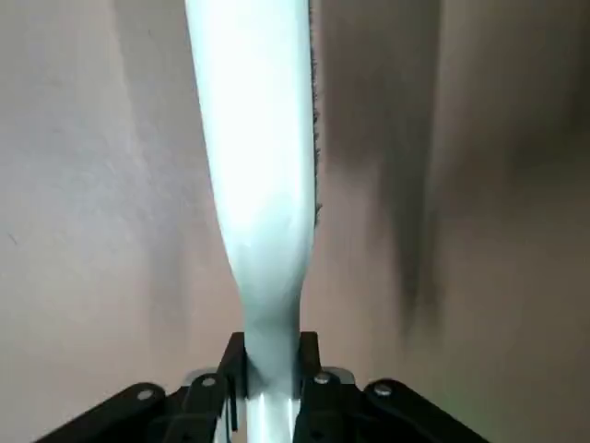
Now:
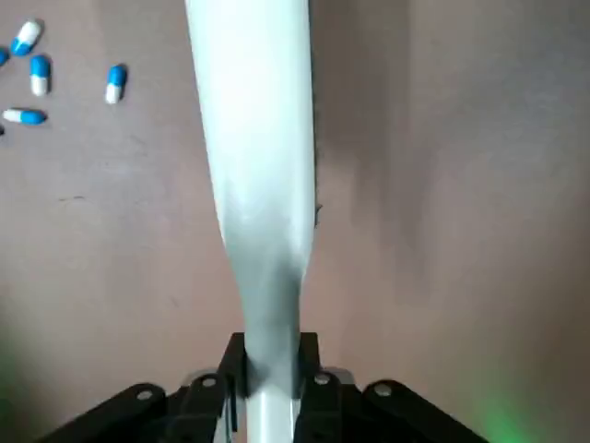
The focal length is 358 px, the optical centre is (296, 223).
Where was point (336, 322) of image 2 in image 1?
[182, 267]
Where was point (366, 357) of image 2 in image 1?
[226, 318]
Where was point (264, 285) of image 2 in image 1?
moved
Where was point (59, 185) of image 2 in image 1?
out of view
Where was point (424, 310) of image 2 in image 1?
hidden
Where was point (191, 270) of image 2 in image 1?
[19, 198]
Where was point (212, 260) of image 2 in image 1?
[39, 185]
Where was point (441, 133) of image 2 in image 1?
hidden
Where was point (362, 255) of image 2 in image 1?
[193, 176]
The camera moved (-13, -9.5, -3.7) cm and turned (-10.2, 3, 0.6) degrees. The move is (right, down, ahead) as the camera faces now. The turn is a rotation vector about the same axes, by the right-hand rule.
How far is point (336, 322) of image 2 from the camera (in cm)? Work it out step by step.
Match in image 1: (182, 267)
Lens distortion: small
Corrected for the turn = (182, 267) rotated by (10.2, -3, -0.6) degrees = (162, 205)
Shift in x = 162 - 336 = -174 px
Pixels from centre = 162 - 296 = -134 px
Depth = (focal length * move right - pixels from centre * move ahead) / shift = (358 * (-13) - (-134) * (-3.7)) / (-174) = (-4654 - 495.8) / (-174) = -5149.8 / (-174) = 29.6 cm
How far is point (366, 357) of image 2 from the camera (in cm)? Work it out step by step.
Match in image 1: (226, 318)
Lens distortion: small
Corrected for the turn = (226, 318) rotated by (10.2, -3, -0.6) degrees = (209, 254)
Shift in x = 209 - 366 = -157 px
Pixels from centre = 209 - 296 = -87 px
Depth = (focal length * move right - pixels from centre * move ahead) / shift = (358 * (-13) - (-87) * (-3.7)) / (-157) = (-4654 - 321.9) / (-157) = -4975.9 / (-157) = 31.7 cm
